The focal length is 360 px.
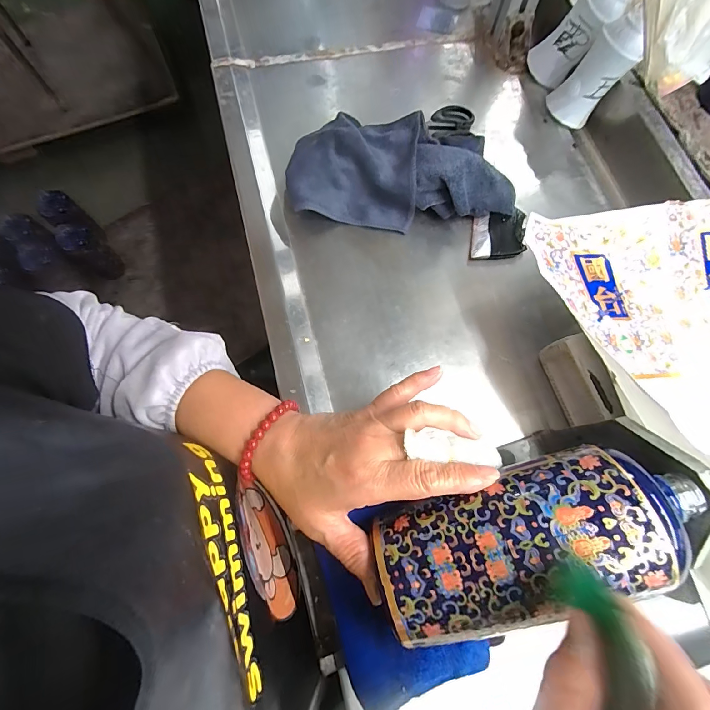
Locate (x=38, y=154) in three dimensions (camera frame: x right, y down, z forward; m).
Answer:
(-1.141, -0.724, 1.312)

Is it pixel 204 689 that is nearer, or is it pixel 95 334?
pixel 204 689

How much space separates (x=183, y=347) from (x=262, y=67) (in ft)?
1.36

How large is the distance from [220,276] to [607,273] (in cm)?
93.2

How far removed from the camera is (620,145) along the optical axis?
0.49 meters

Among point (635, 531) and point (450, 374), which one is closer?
point (635, 531)

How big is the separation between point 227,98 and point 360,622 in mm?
555

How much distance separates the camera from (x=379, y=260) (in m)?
0.39

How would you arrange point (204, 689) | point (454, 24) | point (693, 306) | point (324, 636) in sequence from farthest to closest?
point (454, 24) > point (693, 306) > point (324, 636) > point (204, 689)

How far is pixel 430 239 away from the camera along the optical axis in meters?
0.41

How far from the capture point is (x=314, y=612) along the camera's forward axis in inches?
10.83

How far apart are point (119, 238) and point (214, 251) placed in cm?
27.4

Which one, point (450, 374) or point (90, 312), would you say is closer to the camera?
point (90, 312)

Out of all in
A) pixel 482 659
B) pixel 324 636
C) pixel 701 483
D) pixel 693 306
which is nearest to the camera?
pixel 701 483

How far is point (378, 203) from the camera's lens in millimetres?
400

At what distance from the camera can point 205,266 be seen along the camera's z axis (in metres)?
1.04

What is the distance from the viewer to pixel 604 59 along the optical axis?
41.1cm

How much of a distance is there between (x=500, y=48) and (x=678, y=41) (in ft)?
1.14

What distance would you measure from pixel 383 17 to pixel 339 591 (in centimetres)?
91.3

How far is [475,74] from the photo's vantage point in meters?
0.50

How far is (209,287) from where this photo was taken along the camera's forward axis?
3.292 feet

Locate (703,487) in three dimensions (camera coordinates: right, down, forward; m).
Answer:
(0.202, 0.077, 0.211)

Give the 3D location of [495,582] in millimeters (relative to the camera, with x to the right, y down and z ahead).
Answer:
(74, 119, 191)
